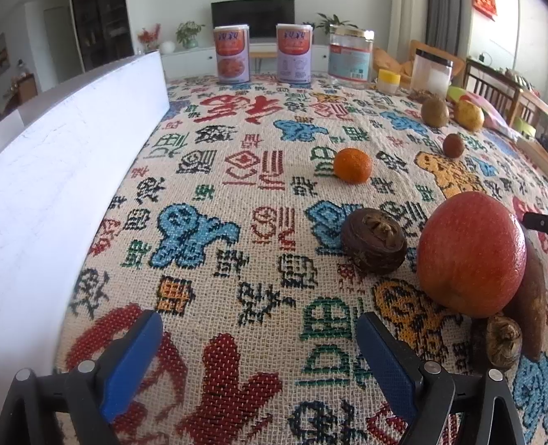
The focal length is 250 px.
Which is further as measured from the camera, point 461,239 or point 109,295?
point 109,295

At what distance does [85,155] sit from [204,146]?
0.118m

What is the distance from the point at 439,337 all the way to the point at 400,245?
0.186 feet

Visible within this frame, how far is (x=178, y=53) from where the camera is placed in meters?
2.132

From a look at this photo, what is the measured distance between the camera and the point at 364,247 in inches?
5.06

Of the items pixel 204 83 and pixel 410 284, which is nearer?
pixel 410 284

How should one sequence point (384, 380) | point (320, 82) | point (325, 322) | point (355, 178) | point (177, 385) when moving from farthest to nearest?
point (320, 82) > point (355, 178) > point (325, 322) > point (177, 385) > point (384, 380)

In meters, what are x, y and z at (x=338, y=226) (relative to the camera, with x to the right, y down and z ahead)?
(0.042, 0.002, 0.163)

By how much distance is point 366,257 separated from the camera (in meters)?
0.127

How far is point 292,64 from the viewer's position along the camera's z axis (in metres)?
0.383

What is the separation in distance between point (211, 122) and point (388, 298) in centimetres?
26.2

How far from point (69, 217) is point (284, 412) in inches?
6.52

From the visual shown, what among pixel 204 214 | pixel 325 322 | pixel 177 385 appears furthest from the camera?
pixel 204 214

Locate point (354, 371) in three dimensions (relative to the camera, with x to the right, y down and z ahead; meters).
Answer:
(0.038, 0.067, 0.098)

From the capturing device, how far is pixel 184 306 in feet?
0.395

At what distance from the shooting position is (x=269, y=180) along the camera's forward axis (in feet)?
0.646

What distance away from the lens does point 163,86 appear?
29.8cm

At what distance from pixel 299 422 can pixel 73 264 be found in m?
0.158

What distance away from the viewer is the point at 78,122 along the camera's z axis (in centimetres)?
12.8

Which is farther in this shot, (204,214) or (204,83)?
(204,83)

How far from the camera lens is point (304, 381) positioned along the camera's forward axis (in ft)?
0.314

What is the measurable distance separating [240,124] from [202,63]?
2.616 m

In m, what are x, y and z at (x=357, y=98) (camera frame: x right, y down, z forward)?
(0.143, -0.211, 0.377)
